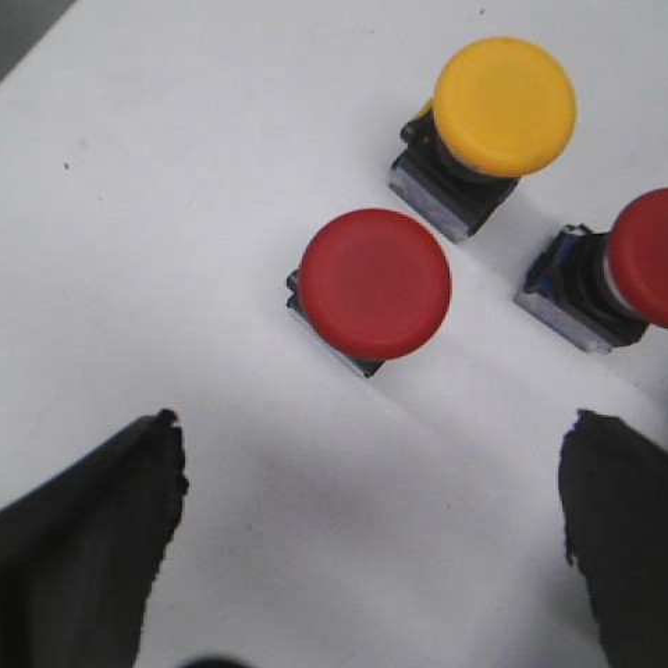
Within 0.8cm, is the end effector aimed at the large round red button at pixel (372,277)? (Y/N) N
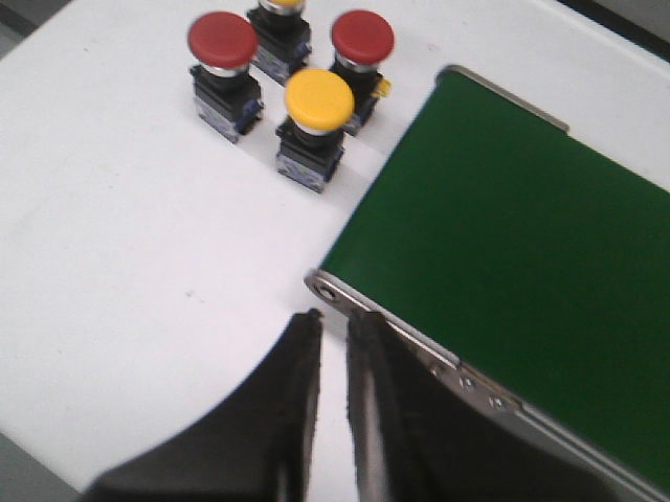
Within 5cm, is the end effector aimed at the large round red button at pixel (222,39)? (Y/N) N
